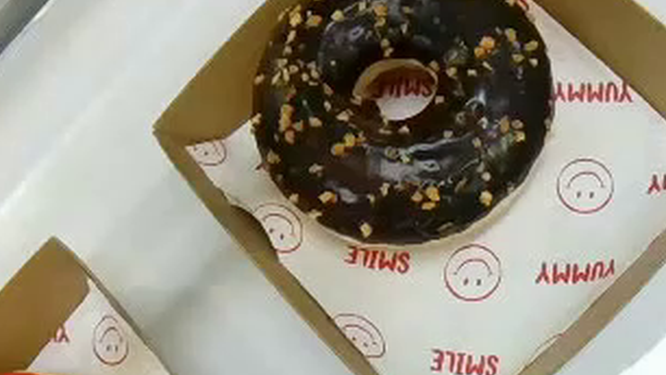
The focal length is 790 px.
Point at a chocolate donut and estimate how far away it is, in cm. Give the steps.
Pixel: (377, 177)
Opposite edges: (253, 100), (551, 100)
Apparent size = 551 - 253 = 298 px
Actual size: about 8.8 cm
Depth = focal length * actual size / apparent size = 790 * 8.8 / 298 = 23.3 cm
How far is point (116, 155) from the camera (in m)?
0.281
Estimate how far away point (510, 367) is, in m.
0.232
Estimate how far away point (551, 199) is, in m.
0.237
